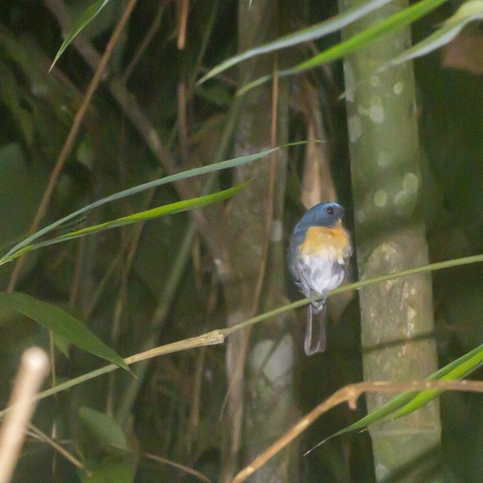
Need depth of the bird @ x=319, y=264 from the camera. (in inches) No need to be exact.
39 inches
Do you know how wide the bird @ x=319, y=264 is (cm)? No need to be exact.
5 centimetres
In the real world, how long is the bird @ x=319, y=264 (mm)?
135 millimetres
